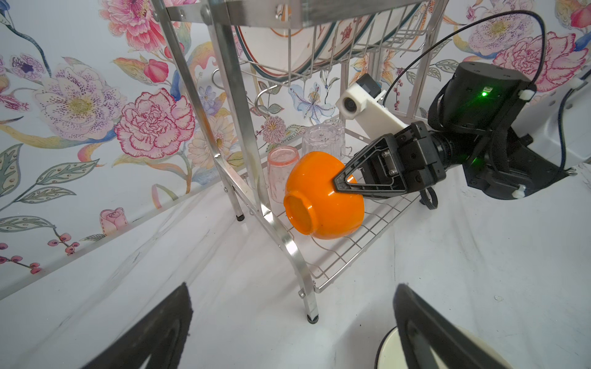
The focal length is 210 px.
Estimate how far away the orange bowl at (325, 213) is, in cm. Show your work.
Actual size: about 10.1 cm
Edge pixels: (299, 162), (342, 236)
Apparent size = sqrt((342 - 299)^2 + (236 - 162)^2) = 86 px
Distance from the camera = focal length * actual size / apparent size = 210 * 10.1 / 86 = 24.7 cm
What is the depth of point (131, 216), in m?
0.483
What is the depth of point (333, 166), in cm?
24.2
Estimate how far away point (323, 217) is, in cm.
24.0
